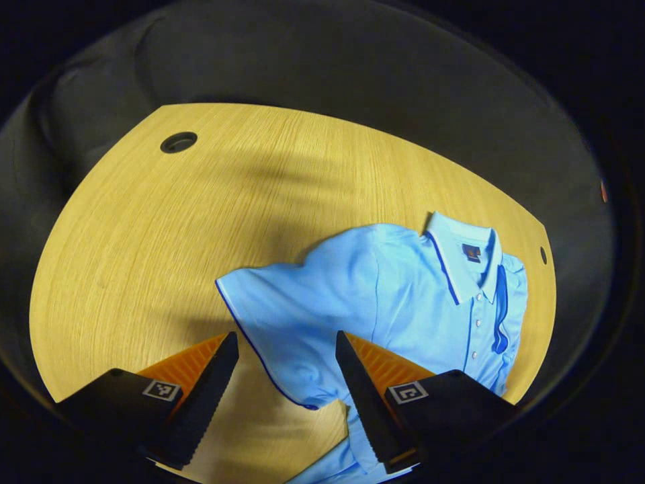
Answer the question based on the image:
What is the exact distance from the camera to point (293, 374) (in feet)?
0.468

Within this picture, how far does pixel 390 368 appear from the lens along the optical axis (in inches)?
3.70

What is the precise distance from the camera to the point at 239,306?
0.515 ft

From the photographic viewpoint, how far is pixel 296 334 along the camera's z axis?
16.0 centimetres

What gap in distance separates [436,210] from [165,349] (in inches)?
14.10

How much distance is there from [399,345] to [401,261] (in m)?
0.093

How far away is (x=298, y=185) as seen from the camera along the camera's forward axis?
0.743 feet

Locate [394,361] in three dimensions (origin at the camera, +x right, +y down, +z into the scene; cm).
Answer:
(4.4, 7.6, 10.1)

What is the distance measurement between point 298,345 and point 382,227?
0.490 ft

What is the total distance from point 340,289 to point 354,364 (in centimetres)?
8.4

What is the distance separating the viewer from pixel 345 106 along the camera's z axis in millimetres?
282

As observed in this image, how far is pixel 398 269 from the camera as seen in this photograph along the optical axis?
20.3cm

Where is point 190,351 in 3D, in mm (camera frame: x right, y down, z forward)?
(-75, 74, 93)

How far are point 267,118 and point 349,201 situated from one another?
0.204m

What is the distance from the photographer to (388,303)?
0.622 feet

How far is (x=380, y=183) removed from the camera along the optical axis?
0.260 m

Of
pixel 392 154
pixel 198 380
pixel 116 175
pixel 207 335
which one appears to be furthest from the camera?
pixel 392 154

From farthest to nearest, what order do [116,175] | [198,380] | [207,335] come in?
1. [116,175]
2. [207,335]
3. [198,380]

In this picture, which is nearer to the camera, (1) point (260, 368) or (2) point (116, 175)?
(1) point (260, 368)

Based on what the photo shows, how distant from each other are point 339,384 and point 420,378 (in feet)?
0.322

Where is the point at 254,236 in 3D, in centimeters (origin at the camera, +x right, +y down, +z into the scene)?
(-6.2, -0.5, 19.0)

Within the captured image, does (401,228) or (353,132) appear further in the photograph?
(353,132)
